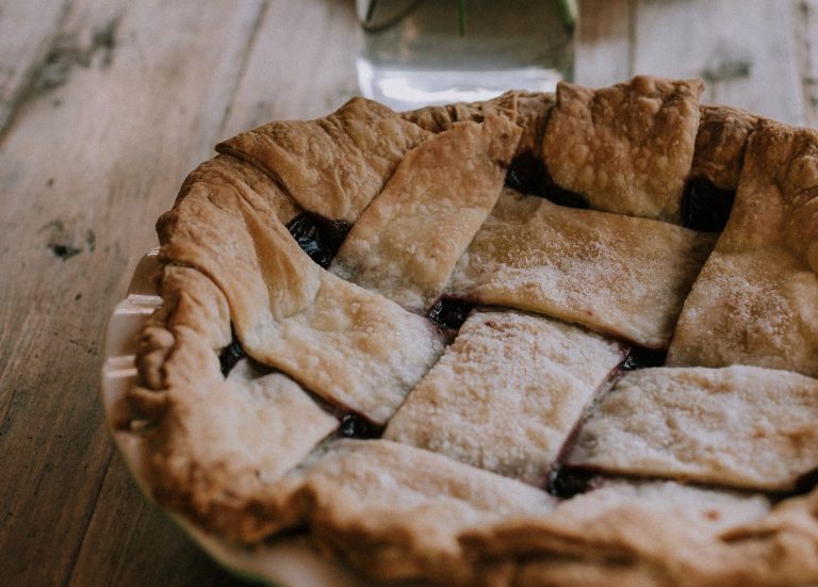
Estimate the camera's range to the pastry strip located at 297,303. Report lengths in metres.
approximately 0.424 metres
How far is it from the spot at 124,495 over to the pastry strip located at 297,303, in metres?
approximately 0.080 metres
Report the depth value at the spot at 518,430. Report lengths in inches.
approximately 15.3 inches
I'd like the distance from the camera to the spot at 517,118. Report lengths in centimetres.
approximately 46.9 centimetres
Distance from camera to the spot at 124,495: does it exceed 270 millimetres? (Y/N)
Y
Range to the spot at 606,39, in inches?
approximately 24.3 inches
